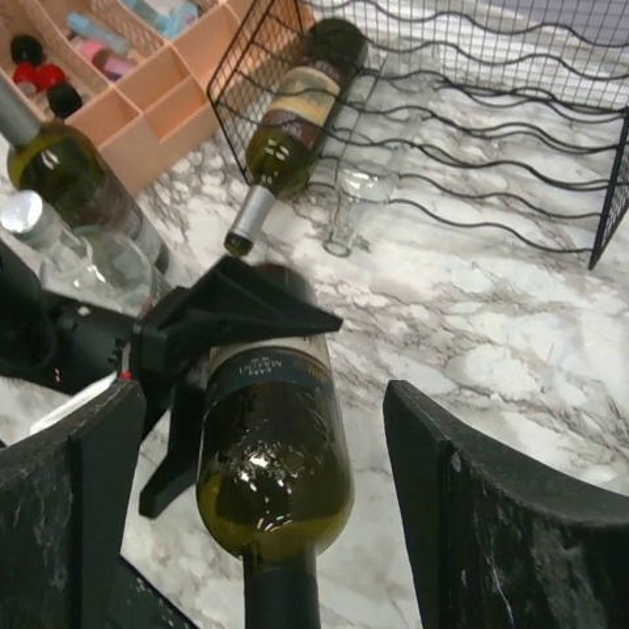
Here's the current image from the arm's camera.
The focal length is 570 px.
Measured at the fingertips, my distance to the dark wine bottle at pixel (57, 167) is 37 cm.
